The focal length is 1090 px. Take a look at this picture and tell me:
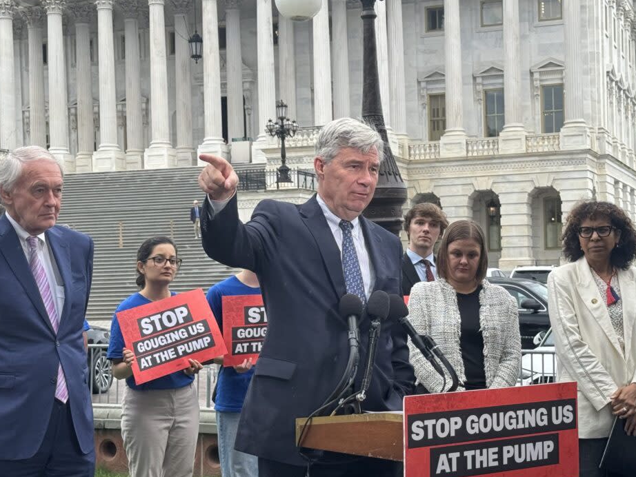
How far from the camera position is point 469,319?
22.0 feet

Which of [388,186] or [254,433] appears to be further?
[388,186]

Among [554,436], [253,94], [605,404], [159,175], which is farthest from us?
[253,94]

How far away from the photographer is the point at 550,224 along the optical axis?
2106 inches

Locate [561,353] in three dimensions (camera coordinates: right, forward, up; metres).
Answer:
(1.47, 6.62, -0.70)

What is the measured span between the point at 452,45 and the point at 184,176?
46.8 ft

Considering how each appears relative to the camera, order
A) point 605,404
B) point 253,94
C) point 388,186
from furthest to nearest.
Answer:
point 253,94 → point 388,186 → point 605,404

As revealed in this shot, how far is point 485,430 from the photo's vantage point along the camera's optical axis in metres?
4.39

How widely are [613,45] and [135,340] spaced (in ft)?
180

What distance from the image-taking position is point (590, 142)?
4993 centimetres

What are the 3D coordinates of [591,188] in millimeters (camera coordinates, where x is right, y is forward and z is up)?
(12615, 50412, 2307)

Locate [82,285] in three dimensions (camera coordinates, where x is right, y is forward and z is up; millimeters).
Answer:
(-1213, 5639, -243)

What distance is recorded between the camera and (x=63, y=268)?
5531 millimetres

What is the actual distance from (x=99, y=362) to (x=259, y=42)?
39949mm

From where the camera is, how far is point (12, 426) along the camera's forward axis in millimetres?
5146

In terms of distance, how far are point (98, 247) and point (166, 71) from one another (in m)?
16.8

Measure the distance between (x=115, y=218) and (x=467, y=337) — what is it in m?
37.7

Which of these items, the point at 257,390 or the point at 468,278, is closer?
the point at 257,390

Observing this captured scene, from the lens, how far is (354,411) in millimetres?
4598

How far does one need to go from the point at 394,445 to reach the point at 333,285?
881 millimetres

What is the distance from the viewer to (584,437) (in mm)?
6390

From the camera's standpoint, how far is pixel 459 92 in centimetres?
5180
